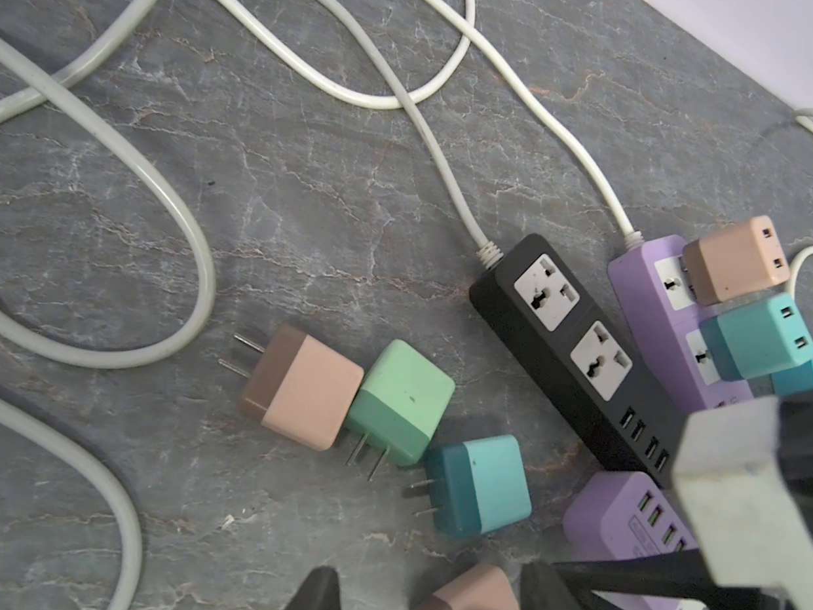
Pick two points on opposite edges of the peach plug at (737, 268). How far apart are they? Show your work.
Real size: about 4.1 cm
Opposite edges: (724, 226), (746, 294)
Apparent size = sqrt((746 - 724)^2 + (294 - 226)^2) = 71 px
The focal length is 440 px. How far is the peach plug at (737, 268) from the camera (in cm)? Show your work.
Distance = focal length * real size / apparent size = 440 * 4.1 / 71 = 25.4 cm
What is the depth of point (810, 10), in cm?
44.1
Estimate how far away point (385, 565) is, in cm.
21.8
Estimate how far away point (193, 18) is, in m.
0.26
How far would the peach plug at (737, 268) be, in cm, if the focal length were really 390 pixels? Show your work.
Distance = focal length * real size / apparent size = 390 * 4.1 / 71 = 22.5 cm
